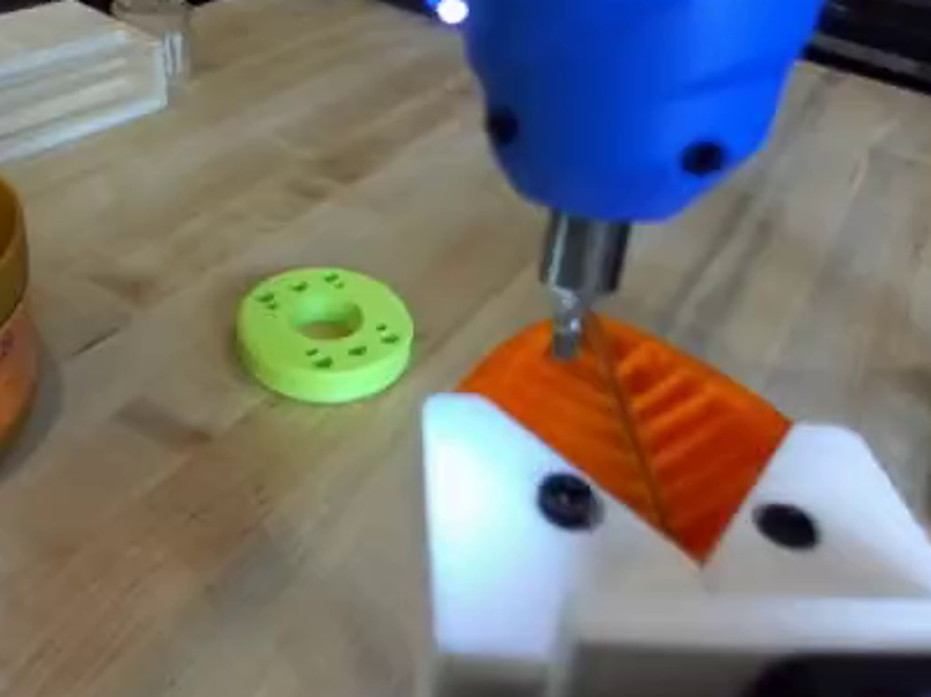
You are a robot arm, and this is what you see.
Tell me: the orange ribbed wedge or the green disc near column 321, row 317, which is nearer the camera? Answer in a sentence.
Checking the orange ribbed wedge against the green disc near column 321, row 317, the one with less depth is the orange ribbed wedge.

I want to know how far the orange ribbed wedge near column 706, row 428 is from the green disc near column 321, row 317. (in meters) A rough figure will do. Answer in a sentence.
The vector from the orange ribbed wedge near column 706, row 428 to the green disc near column 321, row 317 has a length of 0.31 m.

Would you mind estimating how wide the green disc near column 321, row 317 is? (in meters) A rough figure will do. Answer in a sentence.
The true width of the green disc near column 321, row 317 is 0.08 m.

